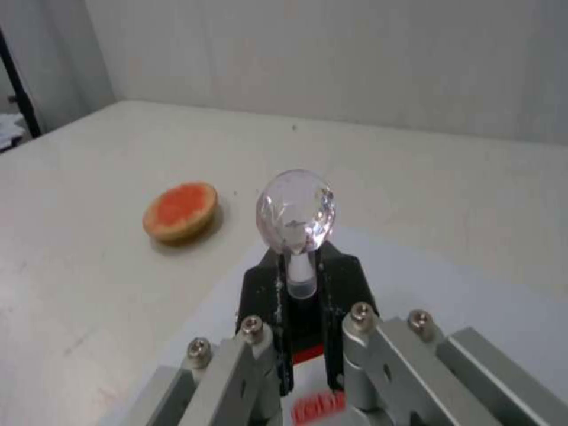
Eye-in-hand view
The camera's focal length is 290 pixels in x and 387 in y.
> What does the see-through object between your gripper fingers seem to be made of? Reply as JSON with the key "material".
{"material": "clear glass or plastic"}
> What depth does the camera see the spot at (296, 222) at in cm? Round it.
11 cm.
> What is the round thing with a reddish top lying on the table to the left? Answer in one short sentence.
It is a small, round, tan-sided object with an orange-red top, but I'm not sure exactly what it is.
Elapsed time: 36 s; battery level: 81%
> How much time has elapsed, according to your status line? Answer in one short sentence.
The elapsed time is 36 seconds.
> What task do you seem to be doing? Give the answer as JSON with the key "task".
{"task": "gripping or handling a clear object with a rounded end above a table"}
